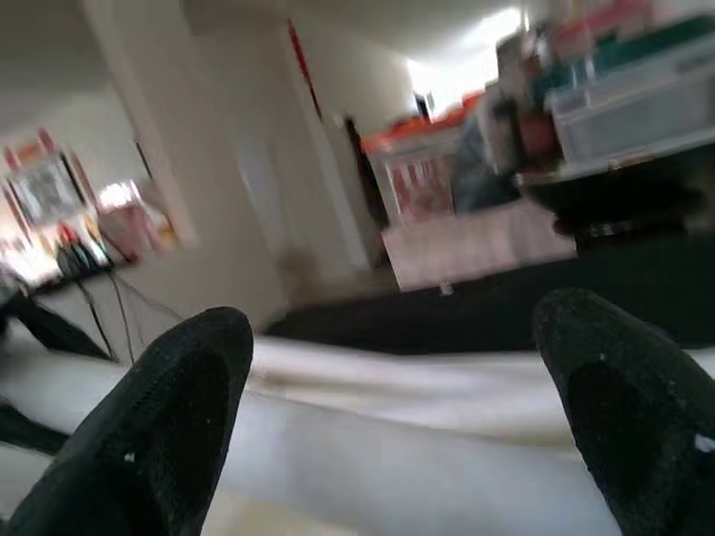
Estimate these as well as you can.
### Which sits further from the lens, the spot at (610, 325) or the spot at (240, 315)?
The spot at (240, 315)

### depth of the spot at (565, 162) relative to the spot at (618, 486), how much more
31.8 in

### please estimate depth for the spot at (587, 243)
34.3 in

